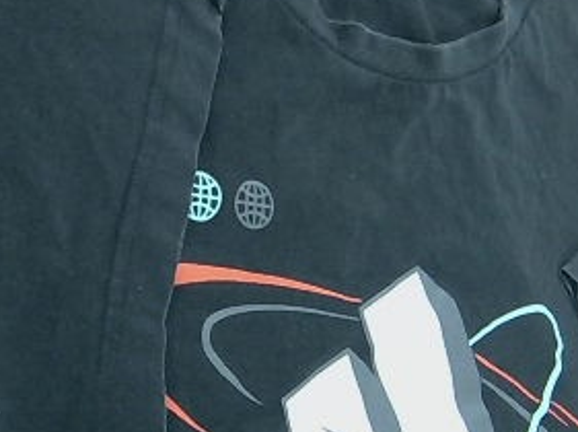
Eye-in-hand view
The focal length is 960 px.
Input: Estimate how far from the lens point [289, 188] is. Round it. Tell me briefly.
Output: It's 35 centimetres away.
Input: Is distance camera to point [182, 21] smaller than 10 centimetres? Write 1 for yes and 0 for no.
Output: 0
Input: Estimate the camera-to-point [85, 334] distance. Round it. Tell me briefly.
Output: Around 29 centimetres.
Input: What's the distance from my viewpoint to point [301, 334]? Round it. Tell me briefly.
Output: Approximately 35 centimetres.
